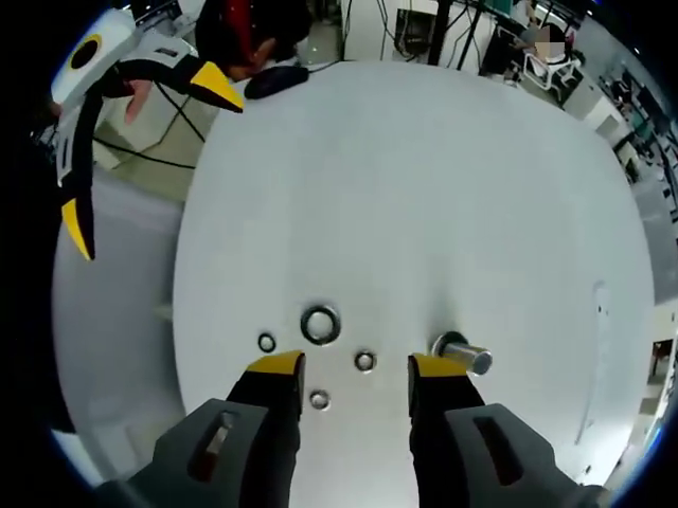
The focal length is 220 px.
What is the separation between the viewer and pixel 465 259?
0.195 m

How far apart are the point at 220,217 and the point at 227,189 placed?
0.035 metres

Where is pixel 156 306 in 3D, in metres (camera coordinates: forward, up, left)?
(0.189, -0.056, 0.223)

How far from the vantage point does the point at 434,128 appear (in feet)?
0.778

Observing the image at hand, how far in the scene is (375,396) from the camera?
16.8 centimetres

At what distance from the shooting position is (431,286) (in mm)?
190

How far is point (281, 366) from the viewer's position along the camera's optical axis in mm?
88

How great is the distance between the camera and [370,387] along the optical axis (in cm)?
17.0

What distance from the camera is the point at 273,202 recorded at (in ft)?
0.713

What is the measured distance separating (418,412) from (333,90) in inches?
14.34

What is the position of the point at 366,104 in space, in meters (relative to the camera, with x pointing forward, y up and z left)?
(0.251, 0.209, -0.026)

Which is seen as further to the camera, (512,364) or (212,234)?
(212,234)

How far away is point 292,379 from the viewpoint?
80 mm

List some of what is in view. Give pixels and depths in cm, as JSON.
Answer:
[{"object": "large bolt", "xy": [461, 352], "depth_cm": 13.4}]

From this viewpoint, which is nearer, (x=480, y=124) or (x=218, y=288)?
(x=218, y=288)

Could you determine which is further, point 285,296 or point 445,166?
point 445,166

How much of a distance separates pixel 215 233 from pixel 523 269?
1.104ft

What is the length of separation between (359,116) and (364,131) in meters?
0.030
